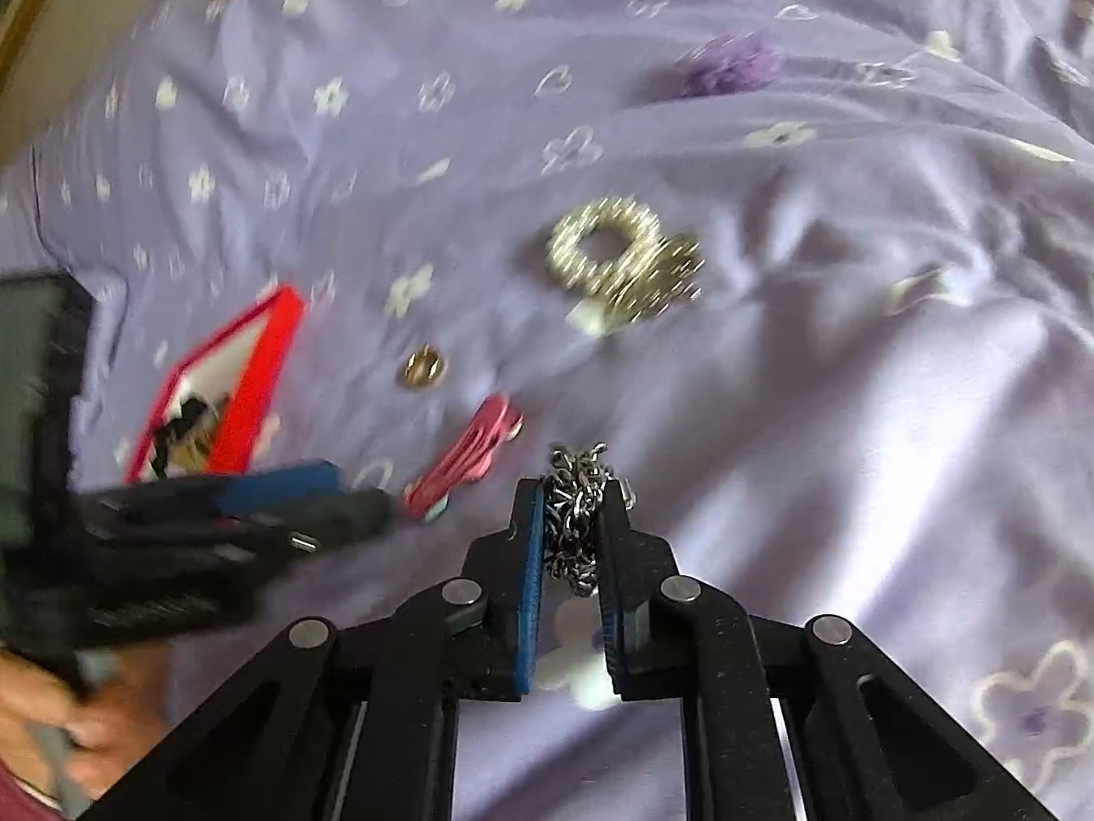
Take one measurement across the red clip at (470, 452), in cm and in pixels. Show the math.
Real size ≈ 5.9 cm
Opposite edges: (413, 517), (512, 407)
Size in pixels = √((512 − 413)² + (517 − 407)²) = 148 px
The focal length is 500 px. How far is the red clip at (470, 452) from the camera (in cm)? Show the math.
Depth = focal length × real size ÷ size in pixels = 500 × 5.9 ÷ 148 = 19.9 cm
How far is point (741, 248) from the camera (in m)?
0.209
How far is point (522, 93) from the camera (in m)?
0.426
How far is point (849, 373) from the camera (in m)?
0.126
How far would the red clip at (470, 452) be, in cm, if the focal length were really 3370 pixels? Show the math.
Depth = focal length × real size ÷ size in pixels = 3370 × 5.9 ÷ 148 = 134.3 cm
